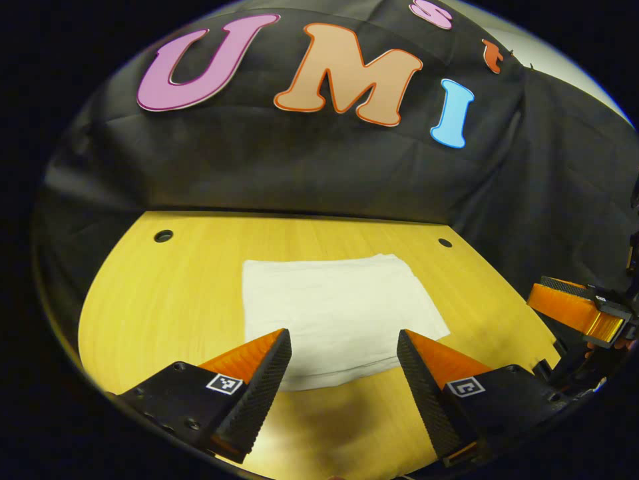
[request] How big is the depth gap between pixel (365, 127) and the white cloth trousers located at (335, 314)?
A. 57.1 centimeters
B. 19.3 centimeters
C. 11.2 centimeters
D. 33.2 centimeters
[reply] C.
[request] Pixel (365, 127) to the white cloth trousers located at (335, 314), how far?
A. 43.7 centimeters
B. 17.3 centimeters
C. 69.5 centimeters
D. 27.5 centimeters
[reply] A.
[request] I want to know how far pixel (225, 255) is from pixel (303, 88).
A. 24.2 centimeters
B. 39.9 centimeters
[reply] B.
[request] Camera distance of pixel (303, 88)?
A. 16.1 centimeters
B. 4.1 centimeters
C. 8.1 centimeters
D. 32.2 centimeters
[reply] D.
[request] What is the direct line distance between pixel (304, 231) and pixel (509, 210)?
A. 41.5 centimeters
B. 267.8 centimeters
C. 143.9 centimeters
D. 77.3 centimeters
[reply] D.
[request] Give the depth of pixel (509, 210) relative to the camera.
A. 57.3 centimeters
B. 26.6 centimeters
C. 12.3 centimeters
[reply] A.
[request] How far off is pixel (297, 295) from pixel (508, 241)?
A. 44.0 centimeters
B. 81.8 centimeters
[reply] B.
